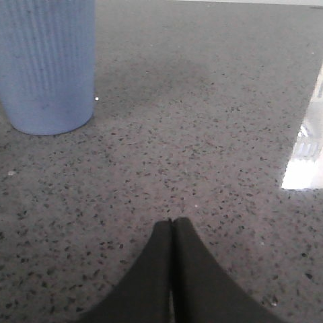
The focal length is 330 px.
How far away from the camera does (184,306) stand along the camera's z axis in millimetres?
74

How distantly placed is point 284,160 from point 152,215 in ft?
0.320

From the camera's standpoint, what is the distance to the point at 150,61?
32.9 centimetres

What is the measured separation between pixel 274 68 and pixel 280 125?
110 mm

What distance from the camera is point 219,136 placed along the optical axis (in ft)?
0.750

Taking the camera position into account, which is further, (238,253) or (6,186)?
(6,186)

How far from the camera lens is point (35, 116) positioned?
0.687 feet

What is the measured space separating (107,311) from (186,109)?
20.6cm

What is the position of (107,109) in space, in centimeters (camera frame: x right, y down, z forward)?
(-4.1, -3.9, 25.0)

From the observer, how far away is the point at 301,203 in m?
0.180

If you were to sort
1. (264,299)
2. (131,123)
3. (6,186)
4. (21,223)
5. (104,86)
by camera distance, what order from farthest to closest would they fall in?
1. (104,86)
2. (131,123)
3. (6,186)
4. (21,223)
5. (264,299)

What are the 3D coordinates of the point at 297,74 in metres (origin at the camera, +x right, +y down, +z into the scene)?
(0.133, -0.085, 0.317)

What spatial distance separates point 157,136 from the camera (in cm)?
22.6

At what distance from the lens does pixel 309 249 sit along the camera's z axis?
0.157 m

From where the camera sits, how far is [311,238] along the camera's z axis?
162 millimetres

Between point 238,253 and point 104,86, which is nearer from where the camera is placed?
point 238,253

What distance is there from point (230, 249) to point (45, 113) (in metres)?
0.137

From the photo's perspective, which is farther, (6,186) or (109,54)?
(109,54)

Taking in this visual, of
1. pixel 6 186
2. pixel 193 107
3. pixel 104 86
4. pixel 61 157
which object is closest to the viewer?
pixel 6 186

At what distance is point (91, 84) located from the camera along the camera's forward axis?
0.712ft

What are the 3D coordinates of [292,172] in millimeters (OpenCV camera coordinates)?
(81, 7, 201)

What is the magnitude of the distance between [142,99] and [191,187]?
0.349 ft

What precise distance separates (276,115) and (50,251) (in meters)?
0.188
